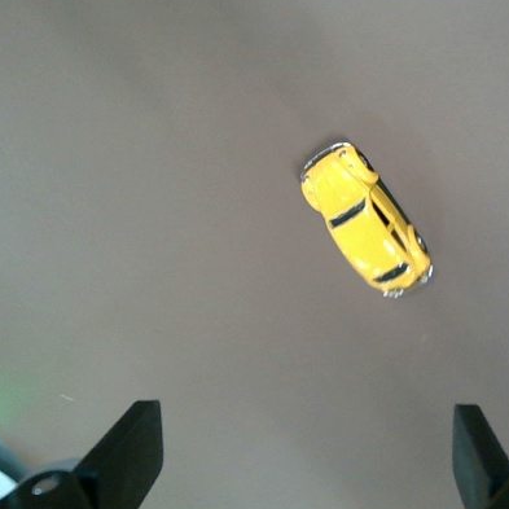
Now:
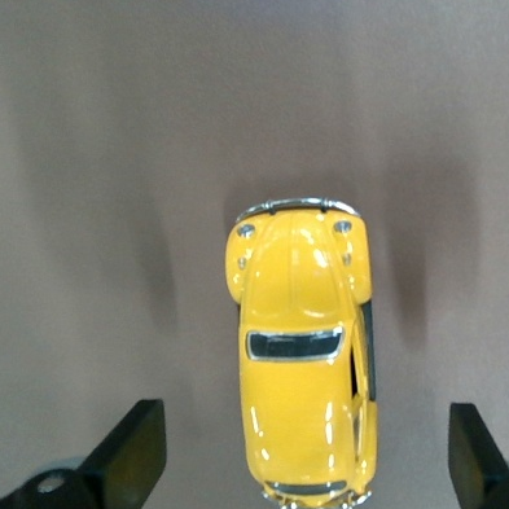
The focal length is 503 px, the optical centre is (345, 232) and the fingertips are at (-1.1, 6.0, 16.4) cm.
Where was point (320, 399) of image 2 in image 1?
[371, 232]
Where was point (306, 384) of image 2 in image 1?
[360, 228]
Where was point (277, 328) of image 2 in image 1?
[337, 212]
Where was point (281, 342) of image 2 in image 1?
[341, 217]
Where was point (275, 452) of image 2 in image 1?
[367, 262]
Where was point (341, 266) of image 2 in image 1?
[350, 171]
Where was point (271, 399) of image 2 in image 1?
[350, 242]
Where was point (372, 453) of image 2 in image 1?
[417, 246]
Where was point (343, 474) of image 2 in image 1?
[406, 260]
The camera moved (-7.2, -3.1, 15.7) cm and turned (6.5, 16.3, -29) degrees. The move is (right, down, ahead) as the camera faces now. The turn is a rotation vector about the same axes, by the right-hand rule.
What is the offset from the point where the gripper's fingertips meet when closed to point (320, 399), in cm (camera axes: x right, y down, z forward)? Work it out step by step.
In image 1: (371, 232)
Lens distortion: small
Corrected for the turn = (371, 232) rotated by (-6.5, -16.3, 29) degrees = (213, 265)
Parallax in y = 265 - 399 = -134 px
Pixels from centre = 265 - 232 = 33 px
Depth = (focal length * move down - pixels from centre * move ahead) / parallax = (503 * (-3.1) - 33 * 15.7) / (-134) = (-1559.3 - 518.1) / (-134) = -2077.4 / (-134) = 15.5 cm
Right of the camera = (x - centre x) * depth / focal length = (320 - 345) * 15.5 / 503 = -0.8 cm
Down from the camera = (y - centre y) * depth / focal length = (399 - 232) * 15.5 / 503 = 5.1 cm
From the fingertips = (right, down, depth) - fingertips = (-0.8, 5.1, 15.5) - (-1.1, 6.0, 16.4) = (0.3, -0.9, -0.9) cm
Would the fingertips close on that exact spot? yes
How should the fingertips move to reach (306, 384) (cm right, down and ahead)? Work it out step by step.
In image 1: (360, 228)
Lens distortion: small
Corrected for the turn = (360, 228) rotated by (-6.5, -16.3, 29) degrees = (205, 255)
Parallax in y = 255 - 384 = -129 px
Pixels from centre = 255 - 232 = 23 px
Depth = (focal length * move down - pixels from centre * move ahead) / parallax = (503 * (-3.1) - 23 * 15.7) / (-129) = (-1559.3 - 361.1) / (-129) = -1920.4 / (-129) = 14.9 cm
Right of the camera = (x - centre x) * depth / focal length = (306 - 345) * 14.9 / 503 = -1.2 cm
Down from the camera = (y - centre y) * depth / focal length = (384 - 232) * 14.9 / 503 = 4.5 cm
From the fingertips = (right, down, depth) - fingertips = (-1.2, 4.5, 14.9) - (-1.1, 6.0, 16.4) = (-0.1, -1.5, -1.5) cm
Would the fingertips close on that exact spot? maybe
